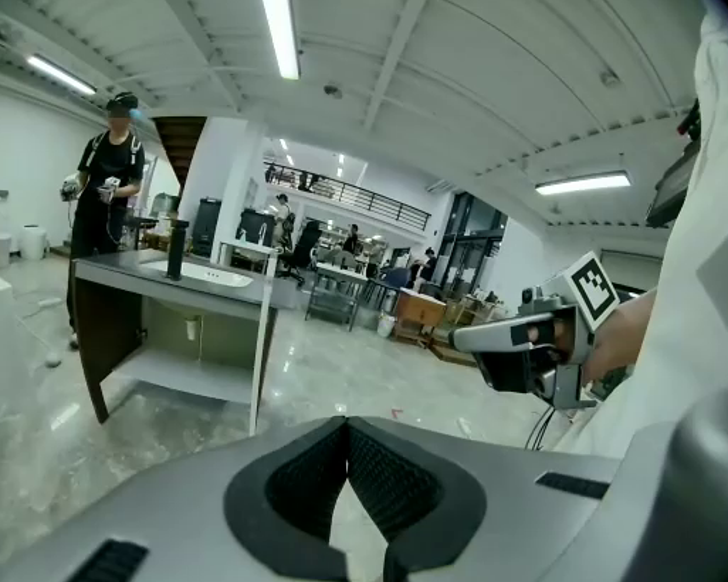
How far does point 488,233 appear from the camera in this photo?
536.8cm

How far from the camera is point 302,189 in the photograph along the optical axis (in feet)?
19.293

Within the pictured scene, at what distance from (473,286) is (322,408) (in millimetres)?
5349

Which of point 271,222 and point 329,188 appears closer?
point 271,222

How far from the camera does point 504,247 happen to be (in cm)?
453.2

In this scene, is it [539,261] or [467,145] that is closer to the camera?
[467,145]

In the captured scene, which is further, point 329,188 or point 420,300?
point 329,188

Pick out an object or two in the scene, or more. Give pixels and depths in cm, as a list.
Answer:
- table (169, 283): 48.8 cm

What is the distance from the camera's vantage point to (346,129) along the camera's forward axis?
9.173 feet

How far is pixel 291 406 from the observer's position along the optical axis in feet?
3.741

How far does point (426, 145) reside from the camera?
9.128 feet

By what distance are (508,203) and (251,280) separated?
166.07 inches

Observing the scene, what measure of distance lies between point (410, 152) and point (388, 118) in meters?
0.717

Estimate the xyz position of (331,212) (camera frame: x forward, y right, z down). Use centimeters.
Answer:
(618.5, -93.2, -234.7)

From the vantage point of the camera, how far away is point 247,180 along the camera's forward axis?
2.701 metres

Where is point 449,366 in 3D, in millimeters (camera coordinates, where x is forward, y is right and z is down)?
(2650, 1137, 978)

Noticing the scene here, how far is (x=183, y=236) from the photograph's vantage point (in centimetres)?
51.1

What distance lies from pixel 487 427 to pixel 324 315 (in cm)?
245.0
